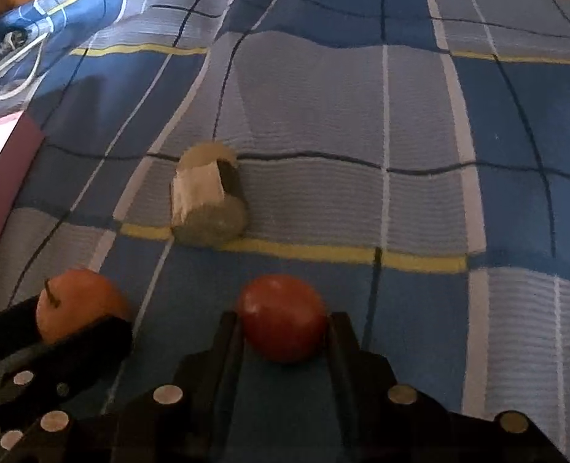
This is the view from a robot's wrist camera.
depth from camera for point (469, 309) 12.5 centimeters
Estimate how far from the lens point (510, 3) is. 23.7 centimeters
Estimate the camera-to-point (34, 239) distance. 18.2 centimeters
